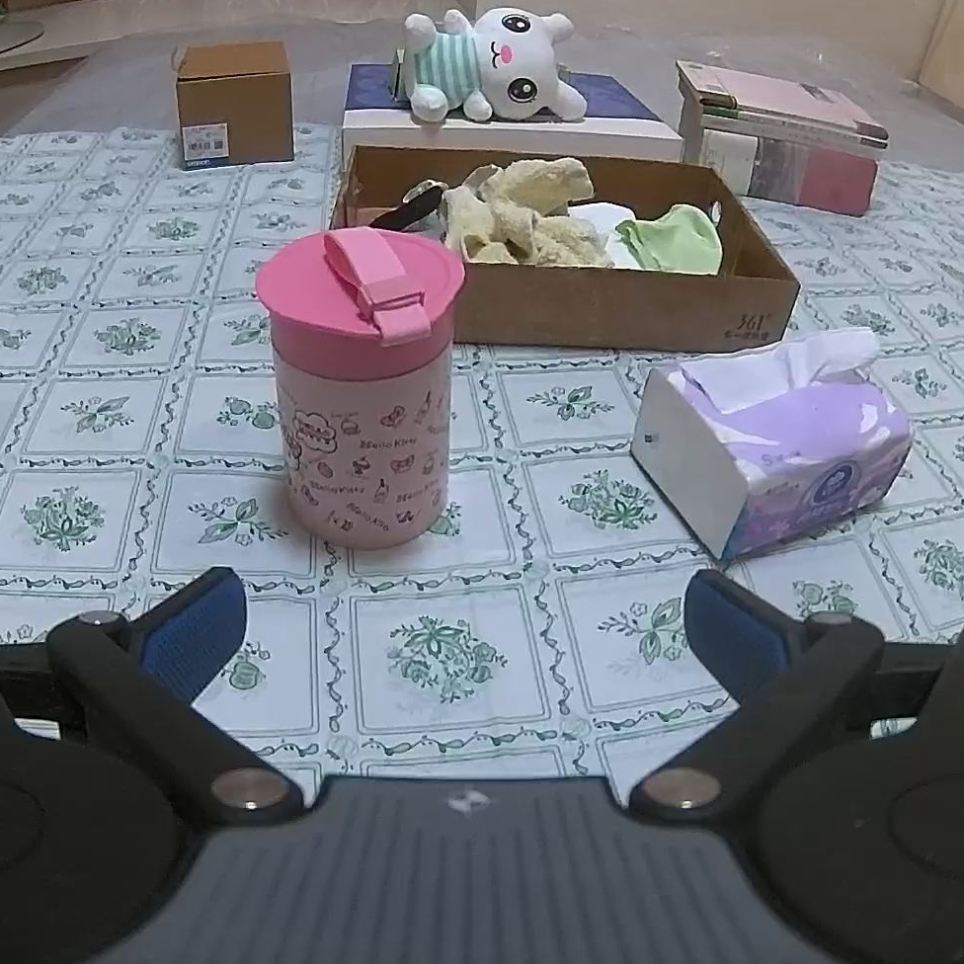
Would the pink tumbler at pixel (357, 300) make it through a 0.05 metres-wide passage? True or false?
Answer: False.
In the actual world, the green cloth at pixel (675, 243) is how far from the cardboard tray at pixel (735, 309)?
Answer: 0.09 metres.
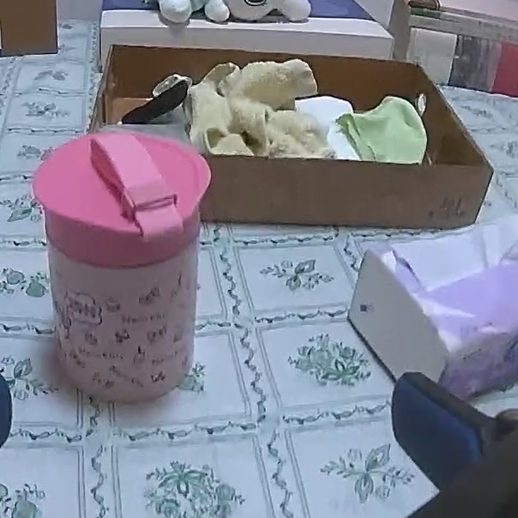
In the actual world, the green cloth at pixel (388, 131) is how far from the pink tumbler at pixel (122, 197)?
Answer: 0.35 metres.
